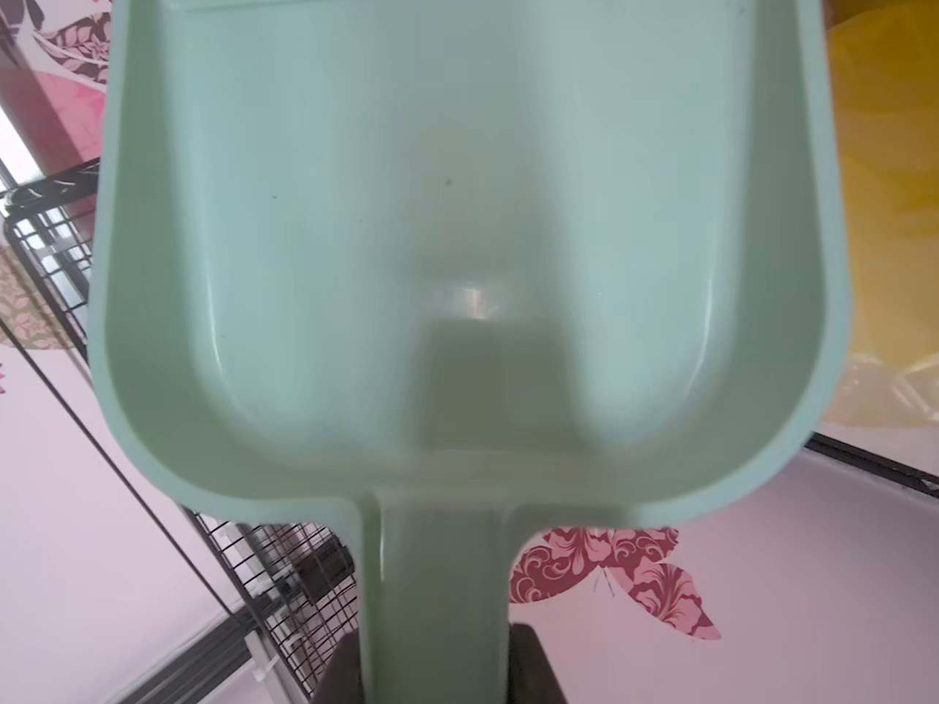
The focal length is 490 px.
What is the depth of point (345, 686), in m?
0.077
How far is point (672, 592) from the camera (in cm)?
40.8
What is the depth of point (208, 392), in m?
0.121
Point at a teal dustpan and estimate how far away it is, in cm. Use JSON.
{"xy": [472, 301], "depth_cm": 12.1}
